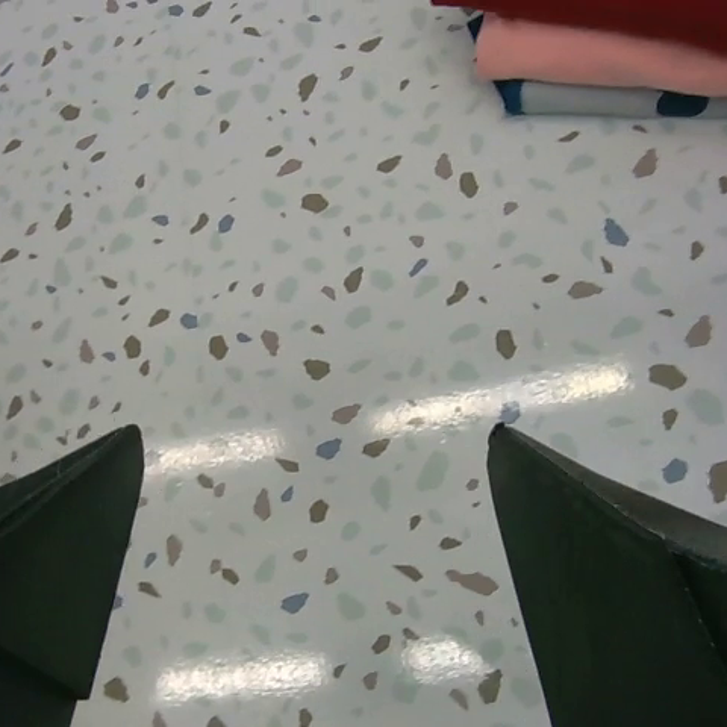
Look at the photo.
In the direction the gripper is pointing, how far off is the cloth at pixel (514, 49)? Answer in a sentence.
The cloth at pixel (514, 49) lies ahead of the gripper tips, along the gripper axis, by 32.9 centimetres.
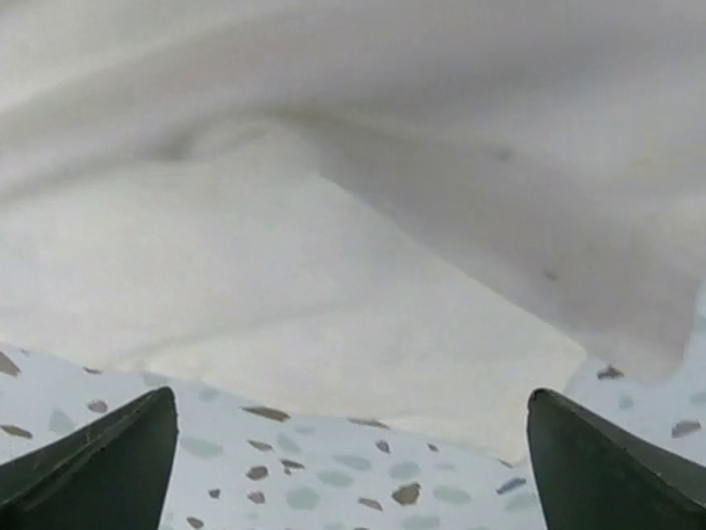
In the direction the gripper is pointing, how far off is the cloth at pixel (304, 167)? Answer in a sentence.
The cloth lies ahead of the gripper tips, along the gripper axis, by 6.0 centimetres.
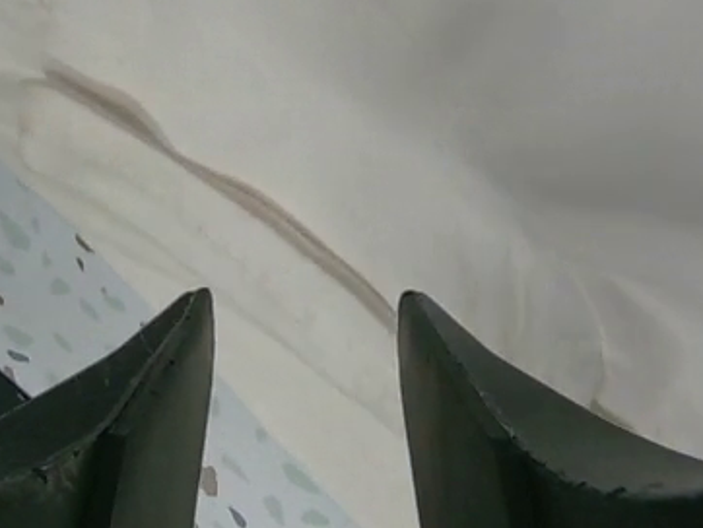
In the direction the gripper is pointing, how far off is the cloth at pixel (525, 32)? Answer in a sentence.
The cloth at pixel (525, 32) lies ahead of the gripper tips, along the gripper axis, by 6.2 centimetres.
